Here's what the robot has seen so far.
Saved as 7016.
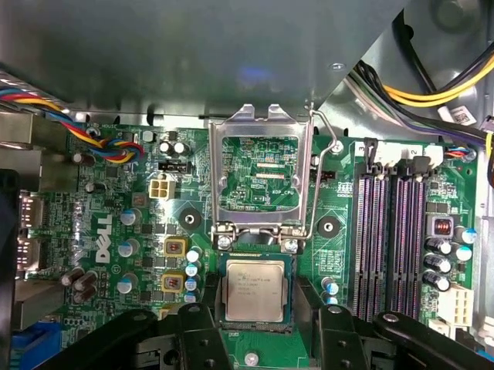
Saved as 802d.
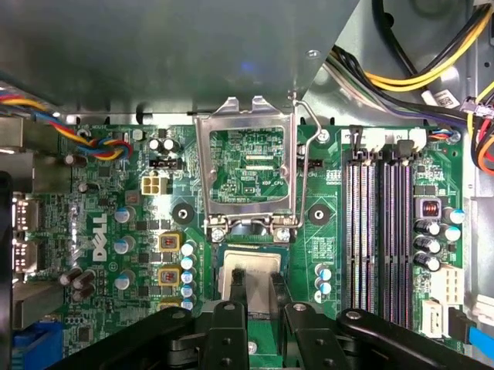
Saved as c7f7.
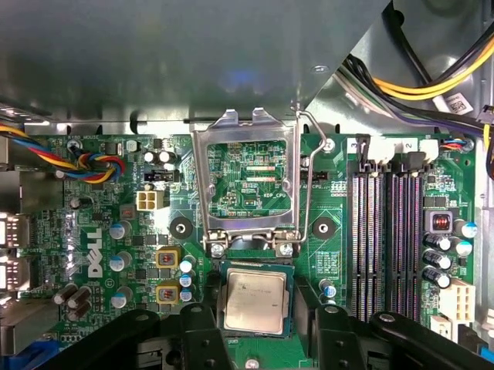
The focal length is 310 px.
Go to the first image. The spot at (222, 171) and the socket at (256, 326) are 3 inches apart.
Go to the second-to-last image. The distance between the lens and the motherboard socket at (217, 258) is 7 inches.
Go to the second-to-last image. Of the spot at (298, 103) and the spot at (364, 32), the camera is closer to the spot at (298, 103).
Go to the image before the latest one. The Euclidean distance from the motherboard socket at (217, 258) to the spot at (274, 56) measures 4 inches.
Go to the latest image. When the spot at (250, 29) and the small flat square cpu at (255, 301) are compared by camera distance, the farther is the small flat square cpu at (255, 301).
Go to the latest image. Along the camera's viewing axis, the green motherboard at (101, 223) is 6 inches out.
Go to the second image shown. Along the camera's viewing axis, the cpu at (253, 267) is 6 inches out.
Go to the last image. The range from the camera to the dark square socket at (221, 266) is 6 inches.
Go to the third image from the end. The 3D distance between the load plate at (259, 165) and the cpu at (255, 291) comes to 3 inches.
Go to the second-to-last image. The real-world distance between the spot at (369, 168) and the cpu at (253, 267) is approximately 3 inches.
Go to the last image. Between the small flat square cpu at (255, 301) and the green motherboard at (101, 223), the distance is 4 inches.
